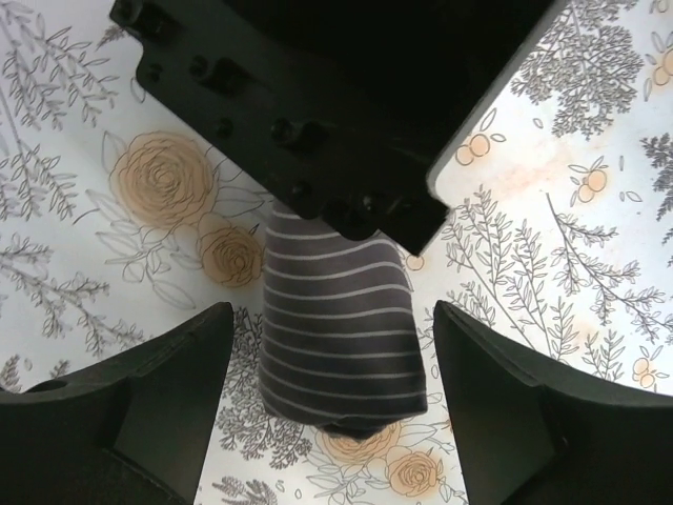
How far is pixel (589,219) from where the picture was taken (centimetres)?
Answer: It's 19.5 centimetres away.
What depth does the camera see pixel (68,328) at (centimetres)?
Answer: 17.7 centimetres or so.
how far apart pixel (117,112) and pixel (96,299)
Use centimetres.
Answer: About 7.8 centimetres.
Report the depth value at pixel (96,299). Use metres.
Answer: 0.176 metres from the camera.
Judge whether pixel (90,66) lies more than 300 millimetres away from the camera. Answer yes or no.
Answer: No.
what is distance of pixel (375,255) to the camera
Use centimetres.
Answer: Its depth is about 13.0 centimetres.
